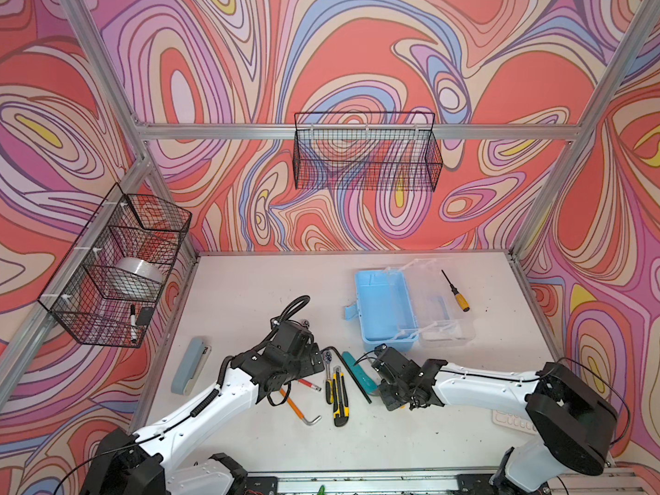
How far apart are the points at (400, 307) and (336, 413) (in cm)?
38.8
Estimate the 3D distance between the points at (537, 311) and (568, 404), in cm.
71.5
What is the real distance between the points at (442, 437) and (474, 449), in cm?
8.4
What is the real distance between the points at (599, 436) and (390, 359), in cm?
35.1
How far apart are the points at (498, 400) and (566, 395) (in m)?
0.095
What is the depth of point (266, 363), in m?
0.589
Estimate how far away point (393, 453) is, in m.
0.809
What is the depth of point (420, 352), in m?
0.989
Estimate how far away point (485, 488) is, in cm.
75.3
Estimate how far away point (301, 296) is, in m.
0.675
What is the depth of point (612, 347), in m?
0.832
